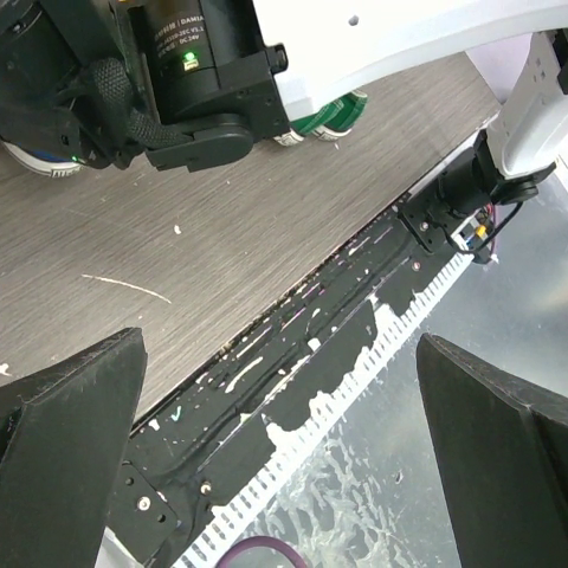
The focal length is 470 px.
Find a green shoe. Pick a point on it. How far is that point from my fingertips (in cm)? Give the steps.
Where the fingertips would meet: pixel (280, 338), depth ≈ 14.9 cm
Green shoe: pixel (340, 124), depth ≈ 52.6 cm
Ahead = object depth - fingertip depth = 52.6 - 14.9 = 37.7 cm
Right of the fingertips ≈ 6.2 cm
Down from the fingertips ≈ -20.0 cm
Distance = √(ahead² + right² + down²) = √(37.7² + 6.2² + (-20.0)²) = 43.1 cm
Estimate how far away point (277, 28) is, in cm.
21.2
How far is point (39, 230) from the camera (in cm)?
39.0
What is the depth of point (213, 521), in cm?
39.5
